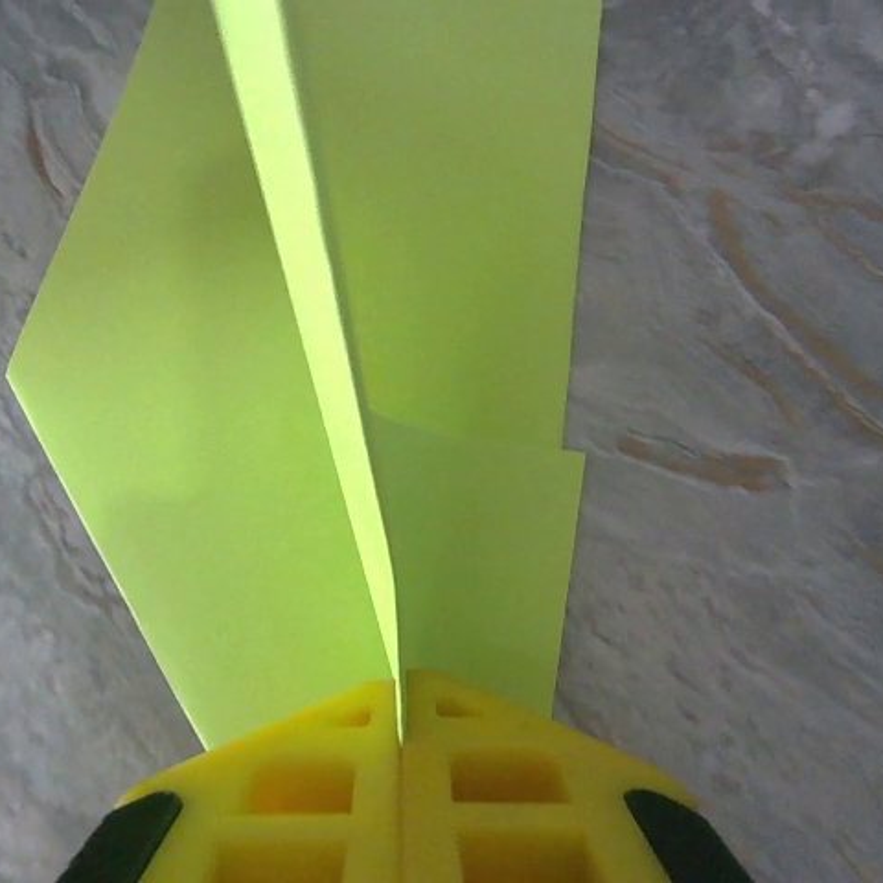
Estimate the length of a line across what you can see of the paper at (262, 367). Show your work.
True span: about 9.5 cm
Opposite edges: (14, 358), (565, 380)
Apparent span = sqrt((565 - 14)^2 + (380 - 358)^2) = 551 px
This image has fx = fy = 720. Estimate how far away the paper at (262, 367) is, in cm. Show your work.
Distance from the camera = focal length * true span / apparent span = 720 * 9.5 / 551 = 12.4 cm
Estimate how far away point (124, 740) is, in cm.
10.1
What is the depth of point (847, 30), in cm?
13.4
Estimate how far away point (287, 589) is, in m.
0.106
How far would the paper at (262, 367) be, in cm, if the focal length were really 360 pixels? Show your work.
Distance from the camera = focal length * true span / apparent span = 360 * 9.5 / 551 = 6.2 cm
